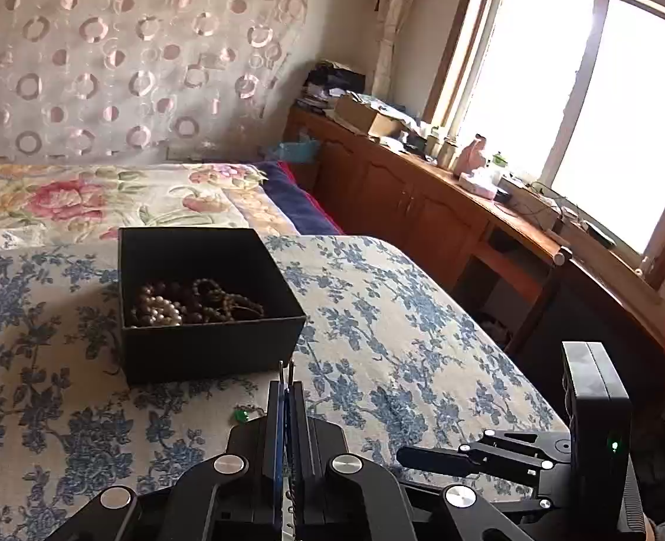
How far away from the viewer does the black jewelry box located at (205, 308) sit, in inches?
The camera is 11.2 inches from the black jewelry box located at (205, 308).
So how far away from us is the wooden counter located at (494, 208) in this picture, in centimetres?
Roughly 137.1 centimetres from the viewpoint.
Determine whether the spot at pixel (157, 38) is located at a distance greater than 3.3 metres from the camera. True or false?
False.
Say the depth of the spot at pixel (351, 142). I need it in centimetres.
183.9 centimetres.
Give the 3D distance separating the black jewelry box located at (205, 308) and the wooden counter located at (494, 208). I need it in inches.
Somewhere around 53.6 inches.
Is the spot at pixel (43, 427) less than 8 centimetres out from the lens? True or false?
False.
